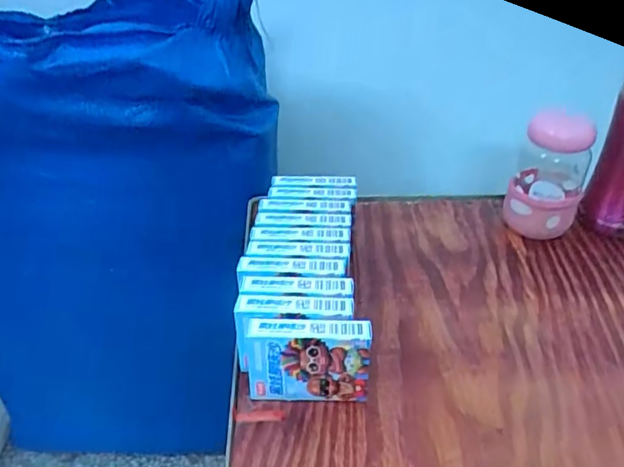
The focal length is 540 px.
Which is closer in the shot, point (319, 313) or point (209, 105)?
point (319, 313)

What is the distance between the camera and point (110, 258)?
87.9 centimetres

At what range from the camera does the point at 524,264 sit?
0.57 metres

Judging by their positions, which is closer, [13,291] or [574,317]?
[574,317]

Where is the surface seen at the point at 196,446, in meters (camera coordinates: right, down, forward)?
(-0.235, 0.432, 1.101)

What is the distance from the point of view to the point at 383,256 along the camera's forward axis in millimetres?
585

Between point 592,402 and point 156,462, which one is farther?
point 156,462

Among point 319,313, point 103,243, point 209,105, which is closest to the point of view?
point 319,313

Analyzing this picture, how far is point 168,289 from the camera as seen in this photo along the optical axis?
93.7cm

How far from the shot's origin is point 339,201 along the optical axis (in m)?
0.55

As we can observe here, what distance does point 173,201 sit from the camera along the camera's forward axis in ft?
2.58

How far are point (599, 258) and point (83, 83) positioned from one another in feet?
1.91

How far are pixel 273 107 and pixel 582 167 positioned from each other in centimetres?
39.0

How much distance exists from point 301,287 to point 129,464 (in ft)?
2.76

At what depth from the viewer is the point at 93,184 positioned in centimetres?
74.5

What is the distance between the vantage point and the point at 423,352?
468 millimetres

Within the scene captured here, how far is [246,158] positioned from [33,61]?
0.29 meters

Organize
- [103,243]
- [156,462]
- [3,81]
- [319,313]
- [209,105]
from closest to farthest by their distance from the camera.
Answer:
[319,313] < [3,81] < [209,105] < [103,243] < [156,462]

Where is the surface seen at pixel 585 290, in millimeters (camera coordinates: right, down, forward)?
(269, 56, 531)

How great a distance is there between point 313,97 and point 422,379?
640 millimetres

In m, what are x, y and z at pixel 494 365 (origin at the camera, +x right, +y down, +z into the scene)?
(0.154, 0.112, 0.459)

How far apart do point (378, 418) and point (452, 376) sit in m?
0.08

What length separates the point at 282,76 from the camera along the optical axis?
0.83m
